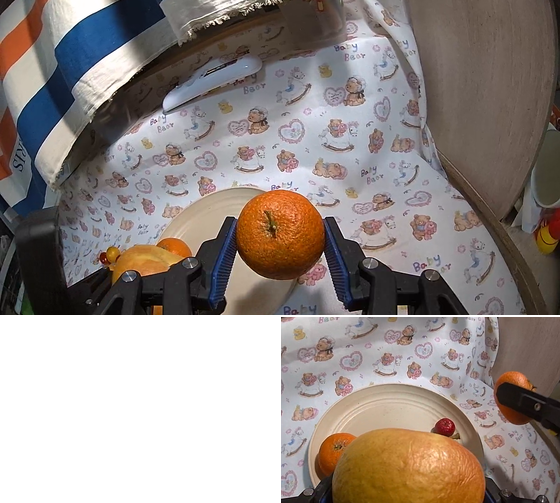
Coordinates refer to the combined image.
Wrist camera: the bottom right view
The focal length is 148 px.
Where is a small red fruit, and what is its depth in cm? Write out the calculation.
Pixel: (445, 427)
Edges: (435, 423), (455, 429)
Span in pixels = sqrt((455 - 435)^2 + (429 - 423)^2) = 21 px
Physical span: about 2.6 cm
Distance = focal length * physical span / span in pixels = 148 * 2.6 / 21 = 18.3 cm
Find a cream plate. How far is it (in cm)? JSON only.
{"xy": [392, 404], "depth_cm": 21.0}
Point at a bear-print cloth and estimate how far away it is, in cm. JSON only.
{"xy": [335, 356], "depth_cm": 18.1}
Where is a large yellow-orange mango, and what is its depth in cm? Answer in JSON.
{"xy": [408, 494], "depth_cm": 5.5}
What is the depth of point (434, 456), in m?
0.064
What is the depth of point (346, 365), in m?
0.202
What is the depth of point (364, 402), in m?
0.198
